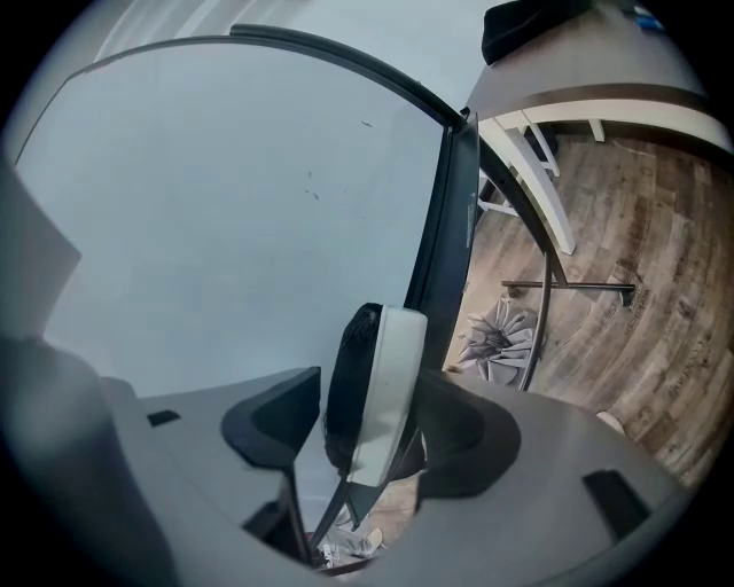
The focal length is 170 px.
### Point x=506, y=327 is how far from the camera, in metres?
about 0.563 m

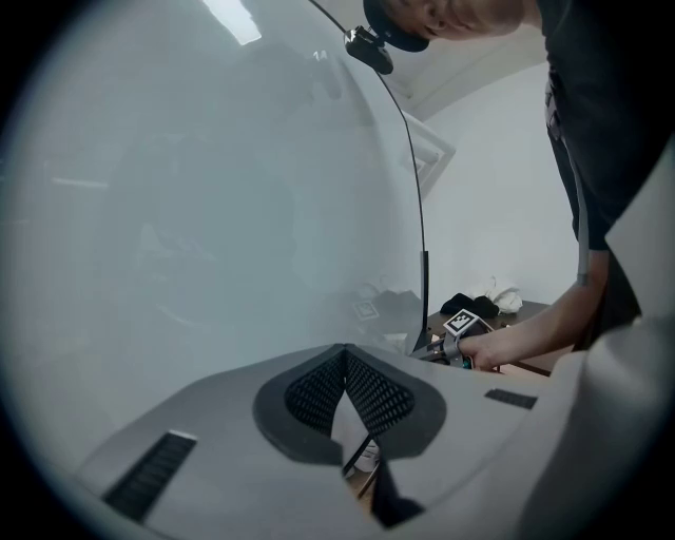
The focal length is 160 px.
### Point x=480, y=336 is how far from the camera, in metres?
about 0.241 m

